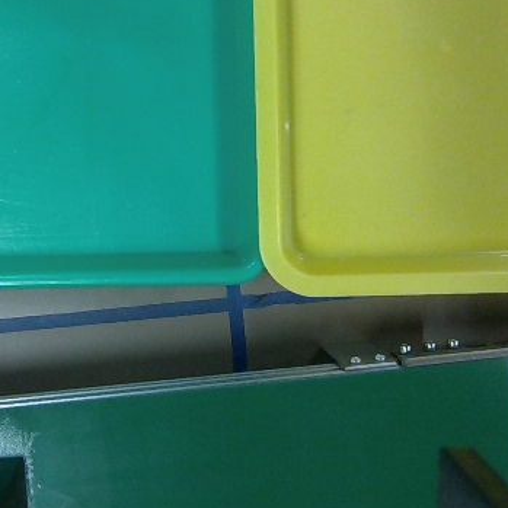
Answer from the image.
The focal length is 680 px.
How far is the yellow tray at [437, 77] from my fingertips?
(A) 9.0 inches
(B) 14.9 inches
(B)
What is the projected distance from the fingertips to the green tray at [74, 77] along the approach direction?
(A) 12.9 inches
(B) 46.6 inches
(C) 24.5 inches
(A)
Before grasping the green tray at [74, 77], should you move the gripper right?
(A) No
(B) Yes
(A)
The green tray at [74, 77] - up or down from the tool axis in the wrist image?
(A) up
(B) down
(A)
